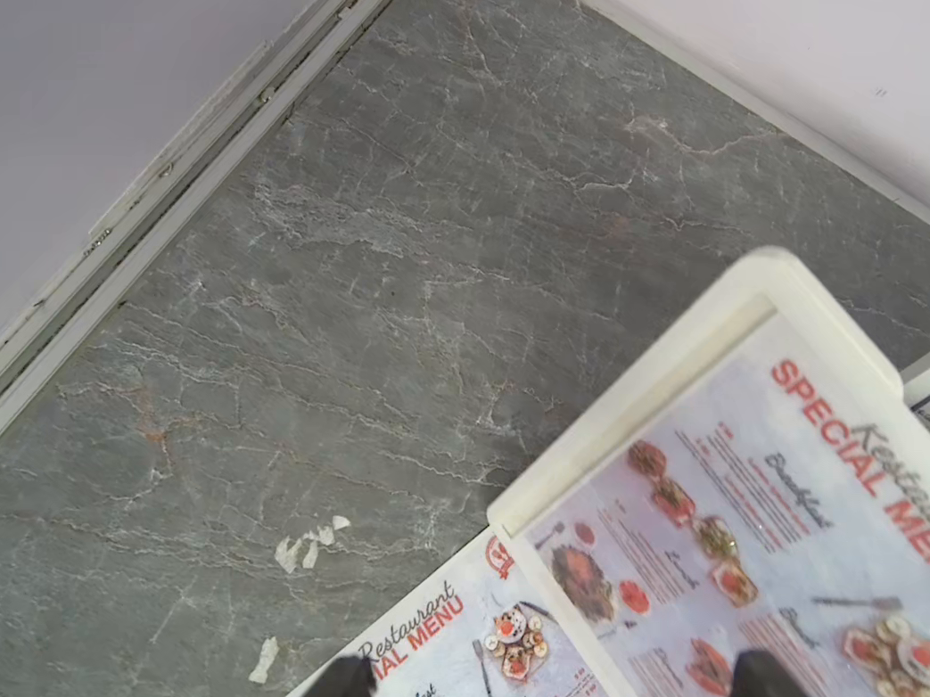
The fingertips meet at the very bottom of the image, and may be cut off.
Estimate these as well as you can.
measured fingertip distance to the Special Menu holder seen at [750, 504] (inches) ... 6
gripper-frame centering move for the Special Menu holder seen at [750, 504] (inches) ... right 3, then down 2
